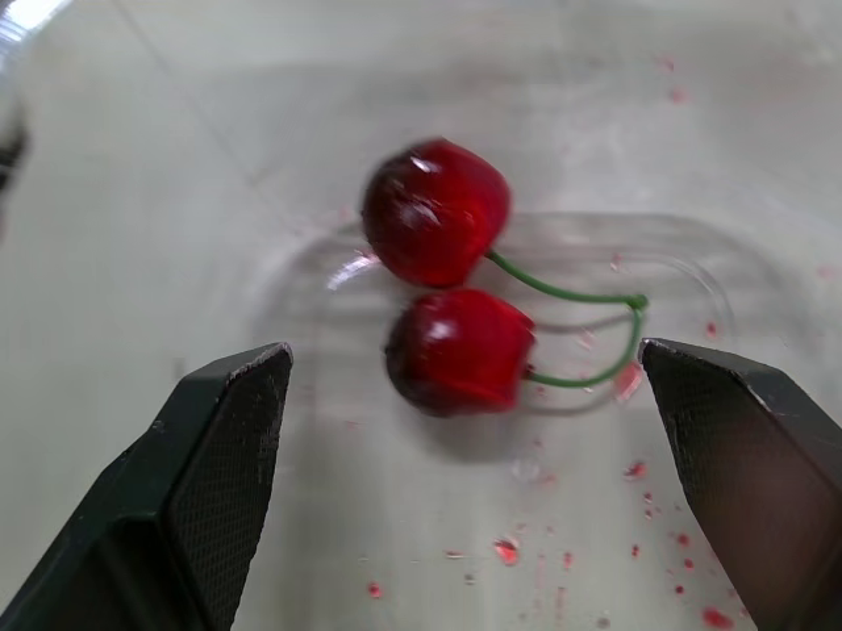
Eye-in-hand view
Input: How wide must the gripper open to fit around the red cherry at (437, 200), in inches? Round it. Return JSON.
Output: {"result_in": 1}
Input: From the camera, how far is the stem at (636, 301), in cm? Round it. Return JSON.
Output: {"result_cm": 12}
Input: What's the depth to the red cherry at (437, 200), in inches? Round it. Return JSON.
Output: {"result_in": 4}
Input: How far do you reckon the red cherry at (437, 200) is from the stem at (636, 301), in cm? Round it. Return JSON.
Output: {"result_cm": 5}
